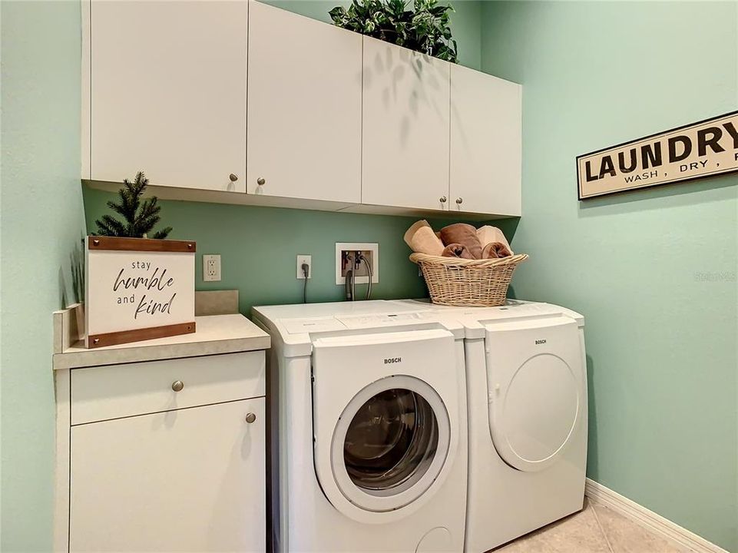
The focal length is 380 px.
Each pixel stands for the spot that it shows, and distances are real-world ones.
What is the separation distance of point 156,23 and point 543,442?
2079 mm

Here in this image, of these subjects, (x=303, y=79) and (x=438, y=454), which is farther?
(x=303, y=79)

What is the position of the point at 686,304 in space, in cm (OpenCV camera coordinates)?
(121, 11, 147)

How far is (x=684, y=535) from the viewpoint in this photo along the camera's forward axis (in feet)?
4.84

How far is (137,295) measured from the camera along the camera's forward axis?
1105 millimetres

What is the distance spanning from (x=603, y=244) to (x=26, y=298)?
204 centimetres

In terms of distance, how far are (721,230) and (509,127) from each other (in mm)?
1094

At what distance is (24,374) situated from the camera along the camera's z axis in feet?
2.74

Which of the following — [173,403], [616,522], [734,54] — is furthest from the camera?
[616,522]

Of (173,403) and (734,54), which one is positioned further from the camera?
(734,54)

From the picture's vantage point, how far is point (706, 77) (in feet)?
4.58

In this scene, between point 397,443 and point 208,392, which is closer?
point 208,392

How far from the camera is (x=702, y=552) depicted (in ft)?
4.67

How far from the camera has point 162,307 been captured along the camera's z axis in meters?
1.16

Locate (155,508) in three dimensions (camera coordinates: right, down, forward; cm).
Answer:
(-61, 67, 110)

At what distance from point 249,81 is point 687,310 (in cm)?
188

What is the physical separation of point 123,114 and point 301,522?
4.60 feet

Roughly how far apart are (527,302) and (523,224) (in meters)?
0.49

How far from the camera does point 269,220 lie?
1858 millimetres

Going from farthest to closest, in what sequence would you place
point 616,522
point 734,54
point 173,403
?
point 616,522, point 734,54, point 173,403

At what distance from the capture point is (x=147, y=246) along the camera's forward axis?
1.13 m

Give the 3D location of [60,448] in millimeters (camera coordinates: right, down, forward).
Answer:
(-797, 445, 991)

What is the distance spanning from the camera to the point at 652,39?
61.3 inches
